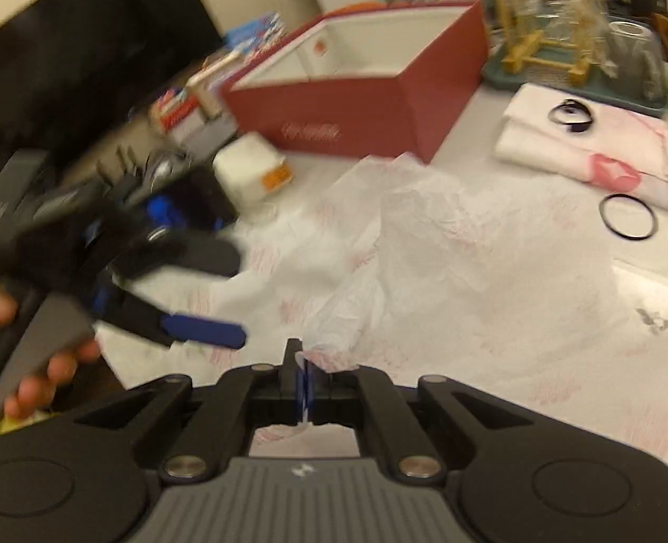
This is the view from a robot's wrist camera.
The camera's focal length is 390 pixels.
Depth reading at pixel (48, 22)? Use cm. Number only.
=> 98.2
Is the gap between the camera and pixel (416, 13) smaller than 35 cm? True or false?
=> false
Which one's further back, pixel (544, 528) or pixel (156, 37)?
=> pixel (156, 37)
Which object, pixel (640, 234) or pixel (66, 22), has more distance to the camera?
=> pixel (66, 22)
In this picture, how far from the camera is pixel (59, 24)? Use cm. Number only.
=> 101.9
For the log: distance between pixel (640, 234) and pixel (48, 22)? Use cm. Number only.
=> 178.3
